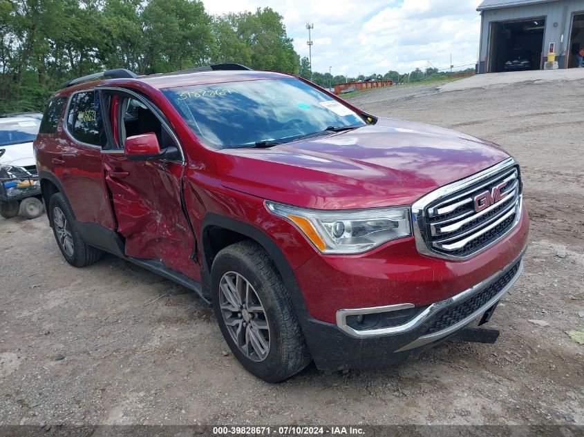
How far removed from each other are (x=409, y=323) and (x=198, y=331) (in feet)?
6.27

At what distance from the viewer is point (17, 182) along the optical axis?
7.87 m

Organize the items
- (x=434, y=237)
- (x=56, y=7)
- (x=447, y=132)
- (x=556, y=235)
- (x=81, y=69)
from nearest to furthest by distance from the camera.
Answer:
(x=434, y=237) < (x=447, y=132) < (x=556, y=235) < (x=56, y=7) < (x=81, y=69)

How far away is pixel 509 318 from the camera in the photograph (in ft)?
11.6

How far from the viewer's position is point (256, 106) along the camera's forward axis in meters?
3.71

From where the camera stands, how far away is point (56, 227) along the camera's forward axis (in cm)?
554

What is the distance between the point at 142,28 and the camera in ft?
124

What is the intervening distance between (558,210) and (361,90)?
1272 inches

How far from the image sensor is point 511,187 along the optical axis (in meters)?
3.01

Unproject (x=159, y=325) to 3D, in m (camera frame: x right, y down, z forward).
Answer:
(-1.06, 0.86, 3.91)

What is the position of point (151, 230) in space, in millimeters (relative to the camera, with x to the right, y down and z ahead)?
(-1119, 99, 3877)

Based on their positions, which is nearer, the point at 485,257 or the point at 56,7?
the point at 485,257

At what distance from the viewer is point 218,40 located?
191ft

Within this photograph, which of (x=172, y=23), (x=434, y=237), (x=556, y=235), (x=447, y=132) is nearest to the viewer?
(x=434, y=237)

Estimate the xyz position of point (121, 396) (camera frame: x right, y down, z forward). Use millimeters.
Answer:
(-1072, 1119, 3051)

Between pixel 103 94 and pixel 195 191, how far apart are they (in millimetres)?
1823

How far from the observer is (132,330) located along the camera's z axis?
389 centimetres

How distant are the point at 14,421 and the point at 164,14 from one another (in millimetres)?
40087

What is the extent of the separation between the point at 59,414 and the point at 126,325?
3.54ft

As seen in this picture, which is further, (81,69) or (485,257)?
(81,69)

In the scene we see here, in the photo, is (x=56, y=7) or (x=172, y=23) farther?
(x=172, y=23)

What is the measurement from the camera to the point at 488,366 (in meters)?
3.01

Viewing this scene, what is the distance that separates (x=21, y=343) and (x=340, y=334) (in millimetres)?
2788
